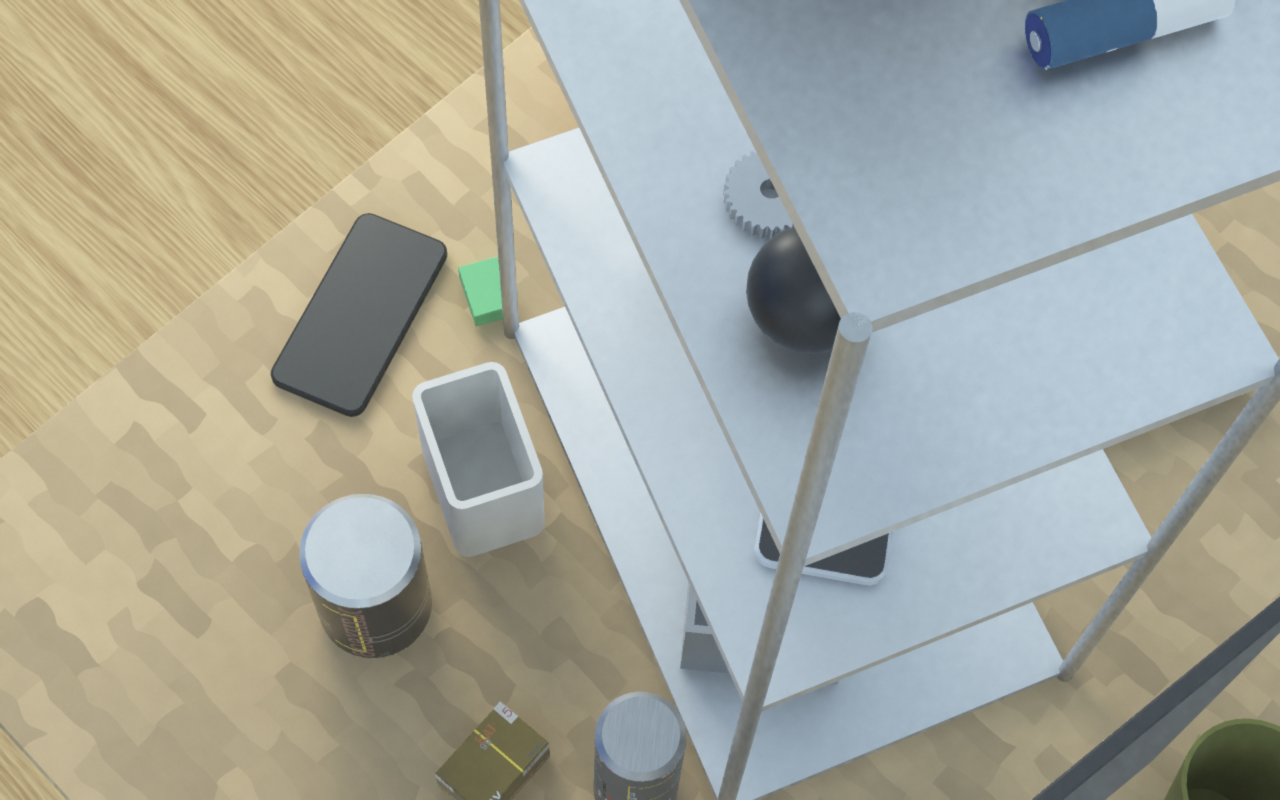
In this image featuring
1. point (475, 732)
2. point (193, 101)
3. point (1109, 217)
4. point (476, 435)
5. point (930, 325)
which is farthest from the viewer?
point (193, 101)

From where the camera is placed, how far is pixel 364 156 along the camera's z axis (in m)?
2.486

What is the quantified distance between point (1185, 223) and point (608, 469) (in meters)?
0.529

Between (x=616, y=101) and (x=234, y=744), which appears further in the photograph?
(x=234, y=744)

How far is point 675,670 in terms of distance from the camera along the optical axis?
133.3cm

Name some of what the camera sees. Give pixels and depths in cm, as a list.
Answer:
- box (494, 759): 128.0 cm
- can (367, 575): 124.8 cm

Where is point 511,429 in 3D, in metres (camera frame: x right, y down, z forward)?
(-0.085, 0.019, 1.358)

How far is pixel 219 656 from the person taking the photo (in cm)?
133.9

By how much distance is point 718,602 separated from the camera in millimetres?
1113

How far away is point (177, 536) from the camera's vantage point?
1.372 meters

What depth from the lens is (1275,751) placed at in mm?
1240

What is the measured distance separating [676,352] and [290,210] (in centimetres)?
136.5

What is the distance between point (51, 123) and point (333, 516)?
54.98 inches

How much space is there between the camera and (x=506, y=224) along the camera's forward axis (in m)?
1.291

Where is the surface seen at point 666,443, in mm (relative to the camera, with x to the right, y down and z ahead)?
(15, 24, 1151)

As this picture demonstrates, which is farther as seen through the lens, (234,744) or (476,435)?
(476,435)

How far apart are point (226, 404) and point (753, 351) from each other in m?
0.593

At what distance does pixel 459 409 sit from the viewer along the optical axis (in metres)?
1.371
